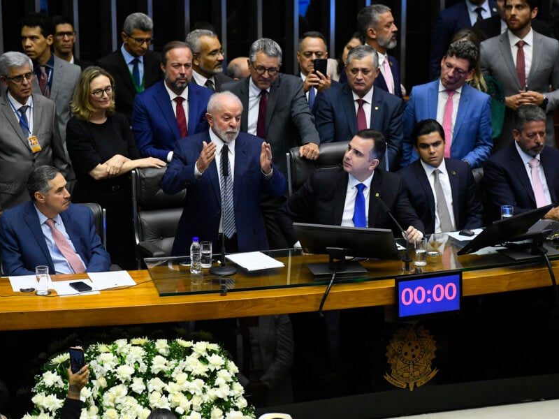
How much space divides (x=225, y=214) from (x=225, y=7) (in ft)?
20.7

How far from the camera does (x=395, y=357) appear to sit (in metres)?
8.26

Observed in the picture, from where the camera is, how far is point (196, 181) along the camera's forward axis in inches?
379

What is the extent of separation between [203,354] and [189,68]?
412 cm

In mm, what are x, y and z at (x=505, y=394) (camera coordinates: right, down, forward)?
(1109, 907, 8737)

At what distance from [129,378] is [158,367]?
151 mm

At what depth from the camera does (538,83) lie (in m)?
12.8

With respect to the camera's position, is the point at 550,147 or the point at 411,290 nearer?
the point at 411,290

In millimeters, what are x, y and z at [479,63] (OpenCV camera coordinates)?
(1358, -988, 12080)

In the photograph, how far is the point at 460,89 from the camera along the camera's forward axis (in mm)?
11722

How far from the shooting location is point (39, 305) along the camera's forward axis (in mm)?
7375

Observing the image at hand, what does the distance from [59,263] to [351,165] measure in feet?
5.53

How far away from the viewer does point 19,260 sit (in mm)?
8865

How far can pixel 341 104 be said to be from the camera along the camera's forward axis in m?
11.5

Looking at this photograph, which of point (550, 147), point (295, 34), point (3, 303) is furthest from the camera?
point (295, 34)

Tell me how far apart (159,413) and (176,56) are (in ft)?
18.3

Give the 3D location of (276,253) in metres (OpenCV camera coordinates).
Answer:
(-0.02, 0.22, 8.69)

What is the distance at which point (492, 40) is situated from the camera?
12720 mm

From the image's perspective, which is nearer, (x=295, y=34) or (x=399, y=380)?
(x=399, y=380)

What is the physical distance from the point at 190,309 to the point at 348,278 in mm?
812

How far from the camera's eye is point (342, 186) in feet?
31.9

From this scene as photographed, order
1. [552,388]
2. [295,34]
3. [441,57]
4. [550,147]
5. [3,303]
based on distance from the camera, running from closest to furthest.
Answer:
[3,303], [552,388], [550,147], [441,57], [295,34]

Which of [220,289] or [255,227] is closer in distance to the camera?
[220,289]
